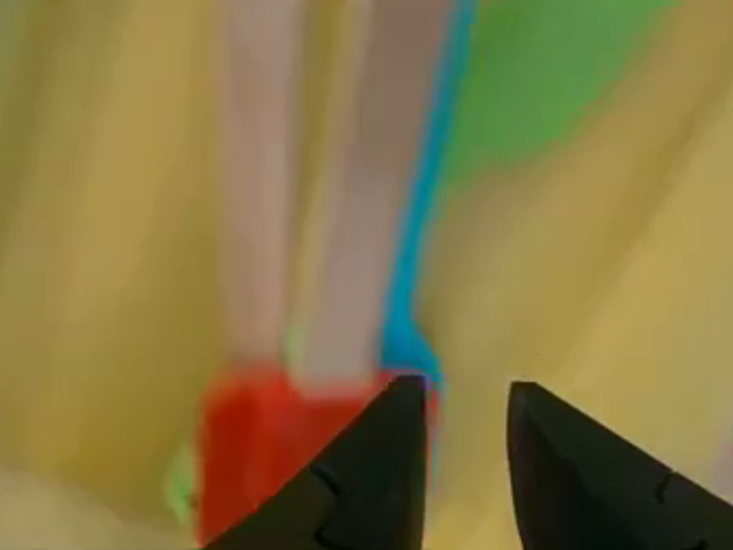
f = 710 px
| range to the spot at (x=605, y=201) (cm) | 19.6 |
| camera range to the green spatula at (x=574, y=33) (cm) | 18.1 |
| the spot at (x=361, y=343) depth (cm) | 18.4 |
